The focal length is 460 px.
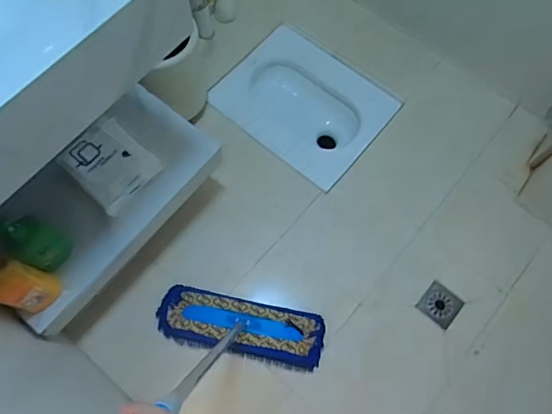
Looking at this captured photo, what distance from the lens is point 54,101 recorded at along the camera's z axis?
66.2 cm

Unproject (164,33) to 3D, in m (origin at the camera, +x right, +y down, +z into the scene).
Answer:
(-0.184, -0.285, 0.766)

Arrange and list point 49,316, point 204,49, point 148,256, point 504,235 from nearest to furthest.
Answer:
point 49,316, point 148,256, point 504,235, point 204,49

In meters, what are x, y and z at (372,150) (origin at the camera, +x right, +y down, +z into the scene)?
(0.342, -0.200, 1.653)

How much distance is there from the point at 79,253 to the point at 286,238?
59.5 centimetres

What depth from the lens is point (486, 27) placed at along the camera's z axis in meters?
1.56

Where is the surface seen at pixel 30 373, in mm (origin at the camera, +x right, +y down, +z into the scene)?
(-546, 372, 1034)

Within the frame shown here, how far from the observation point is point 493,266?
1.45 m

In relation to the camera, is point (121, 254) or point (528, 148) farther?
point (528, 148)

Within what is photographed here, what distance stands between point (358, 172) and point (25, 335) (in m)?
1.10

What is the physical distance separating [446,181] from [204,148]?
837mm

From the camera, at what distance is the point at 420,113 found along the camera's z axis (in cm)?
167.2

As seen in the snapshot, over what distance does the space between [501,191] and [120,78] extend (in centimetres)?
133.9

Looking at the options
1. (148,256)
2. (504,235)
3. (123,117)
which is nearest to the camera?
(123,117)

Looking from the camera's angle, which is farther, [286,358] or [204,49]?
[204,49]

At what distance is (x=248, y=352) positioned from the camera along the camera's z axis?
1308 millimetres

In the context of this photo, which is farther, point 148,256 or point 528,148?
point 528,148

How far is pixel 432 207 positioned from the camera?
149.8 cm

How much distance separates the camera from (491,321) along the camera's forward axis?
1406 mm

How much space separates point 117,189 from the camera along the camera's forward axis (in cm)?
115.8

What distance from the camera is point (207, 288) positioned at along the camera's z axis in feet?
4.52

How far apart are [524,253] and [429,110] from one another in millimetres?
583

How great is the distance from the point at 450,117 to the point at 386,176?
328mm
